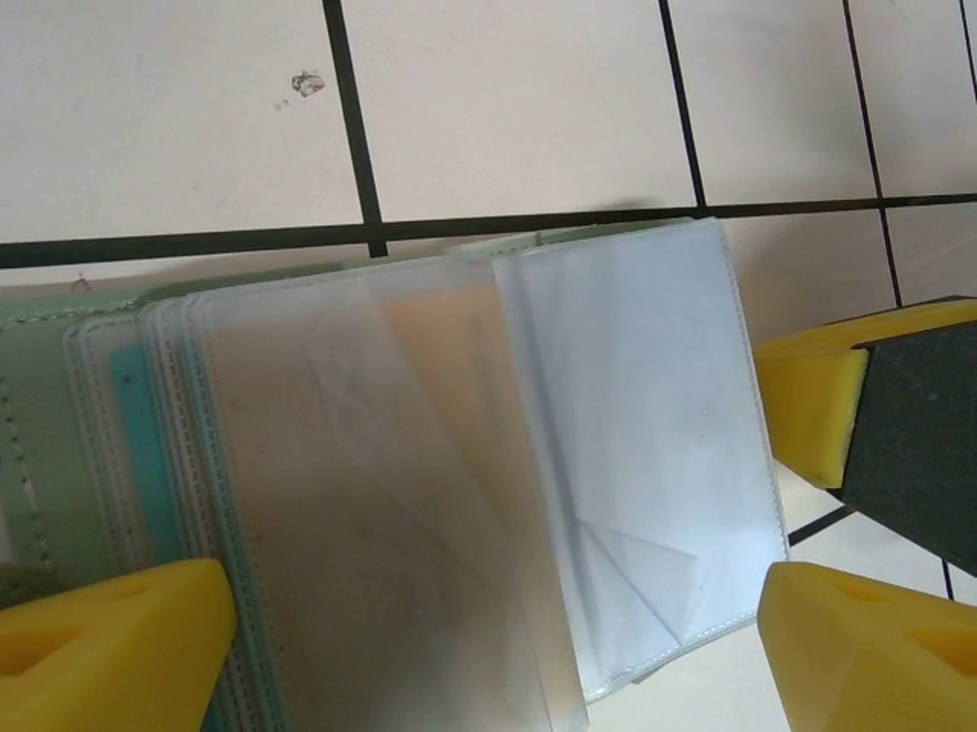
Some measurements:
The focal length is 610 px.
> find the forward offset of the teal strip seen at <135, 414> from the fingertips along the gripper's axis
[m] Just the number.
0.010
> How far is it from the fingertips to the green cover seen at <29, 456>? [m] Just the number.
0.073
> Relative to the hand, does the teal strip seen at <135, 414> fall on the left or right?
left
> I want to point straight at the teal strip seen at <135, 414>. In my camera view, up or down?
up
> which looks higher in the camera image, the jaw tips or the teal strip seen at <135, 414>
the teal strip seen at <135, 414>
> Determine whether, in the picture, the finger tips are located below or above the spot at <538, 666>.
above
